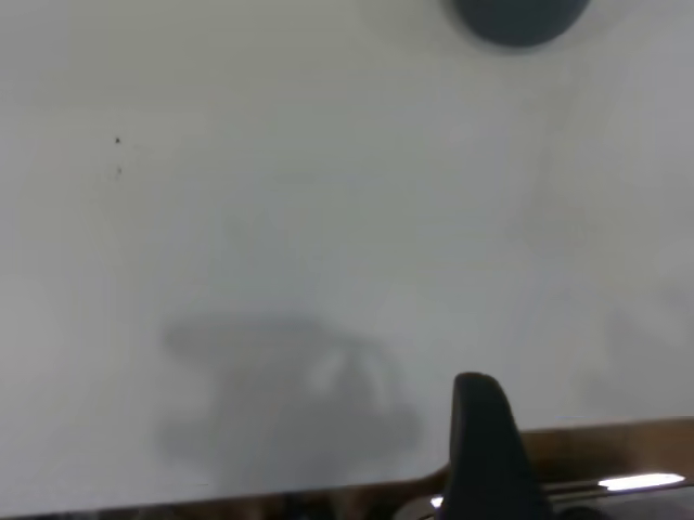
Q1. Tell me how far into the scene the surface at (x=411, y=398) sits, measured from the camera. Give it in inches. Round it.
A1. 17 in.

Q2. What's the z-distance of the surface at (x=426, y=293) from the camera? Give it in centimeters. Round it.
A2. 45 cm.

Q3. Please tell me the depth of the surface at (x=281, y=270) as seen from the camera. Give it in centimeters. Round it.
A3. 44 cm.

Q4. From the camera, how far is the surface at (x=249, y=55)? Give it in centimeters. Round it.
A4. 46 cm.

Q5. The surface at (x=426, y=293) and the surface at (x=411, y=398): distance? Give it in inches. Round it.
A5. 3 in.

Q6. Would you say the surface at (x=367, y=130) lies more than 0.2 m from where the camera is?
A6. Yes.

